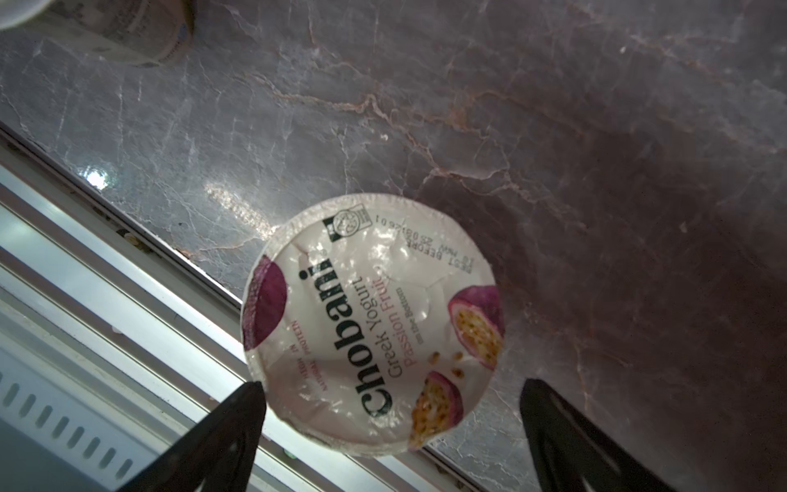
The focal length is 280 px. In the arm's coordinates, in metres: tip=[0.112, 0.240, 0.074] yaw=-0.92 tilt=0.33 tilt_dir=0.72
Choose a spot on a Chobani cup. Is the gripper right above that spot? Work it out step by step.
Chobani cup: at (370, 324)
Going straight down, the gripper lands at: (390, 398)
Offset right in the picture ≈ -0.006 m
Offset up in the picture ≈ 0.026 m
Picture right, in the arm's axes = (cos(yaw), sin(yaw)) = (cos(-0.92), sin(-0.92)) = (0.606, -0.796)
Picture up, in the arm's axes = (-sin(yaw), cos(yaw)) = (0.796, 0.606)
Move = offset right × picture right + offset up × picture up = -0.006 × (0.606, -0.796) + 0.026 × (0.796, 0.606) = (0.017, 0.021) m
Goal = tip + move = (0.112, 0.240) + (0.017, 0.021) = (0.129, 0.261) m
Length of the move = √(0.017² + 0.021²) = 0.027 m
Lined up (within 0.02 m)? 0.027 ≥ 0.02, so no
